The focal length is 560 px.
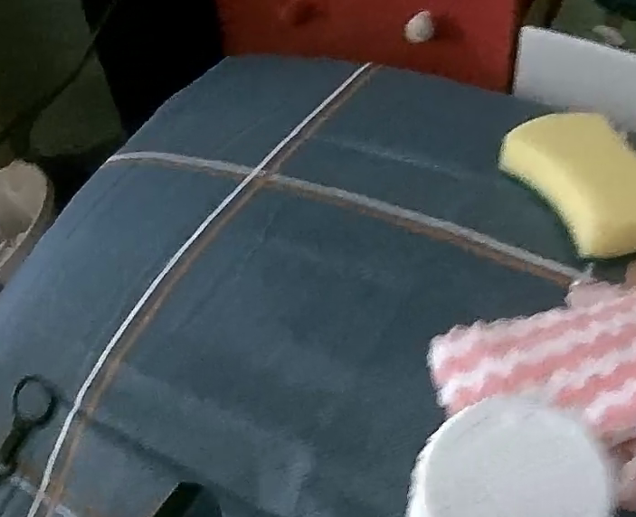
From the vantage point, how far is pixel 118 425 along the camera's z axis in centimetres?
25.0

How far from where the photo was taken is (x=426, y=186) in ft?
1.050

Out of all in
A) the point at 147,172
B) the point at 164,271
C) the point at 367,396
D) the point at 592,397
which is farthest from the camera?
the point at 147,172

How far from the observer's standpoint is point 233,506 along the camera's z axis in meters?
0.221

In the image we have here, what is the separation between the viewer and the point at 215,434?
0.242 m

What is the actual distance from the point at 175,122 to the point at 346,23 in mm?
177

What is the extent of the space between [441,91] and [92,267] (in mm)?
263

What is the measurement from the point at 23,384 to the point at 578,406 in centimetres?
27.4

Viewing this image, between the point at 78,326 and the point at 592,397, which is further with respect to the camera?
the point at 78,326

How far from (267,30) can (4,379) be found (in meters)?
0.383

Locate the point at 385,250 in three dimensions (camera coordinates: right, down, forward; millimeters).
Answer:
(35, -4, 292)

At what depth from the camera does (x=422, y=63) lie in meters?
0.454

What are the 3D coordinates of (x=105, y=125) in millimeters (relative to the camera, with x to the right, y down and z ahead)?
(-234, -146, 563)

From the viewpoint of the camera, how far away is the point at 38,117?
2.095 feet

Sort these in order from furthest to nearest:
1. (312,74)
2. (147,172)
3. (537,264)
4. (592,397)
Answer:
(312,74) > (147,172) > (537,264) > (592,397)

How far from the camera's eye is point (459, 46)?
16.86 inches

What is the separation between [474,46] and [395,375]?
11.73 inches

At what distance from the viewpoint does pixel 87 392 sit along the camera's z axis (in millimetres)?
263

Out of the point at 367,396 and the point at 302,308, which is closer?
the point at 367,396

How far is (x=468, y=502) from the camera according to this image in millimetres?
120

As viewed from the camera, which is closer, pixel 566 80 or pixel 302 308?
pixel 302 308

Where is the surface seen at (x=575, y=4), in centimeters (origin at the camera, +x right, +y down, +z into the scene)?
(20.9, -23.2, 41.6)

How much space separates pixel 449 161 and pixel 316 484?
0.679 feet
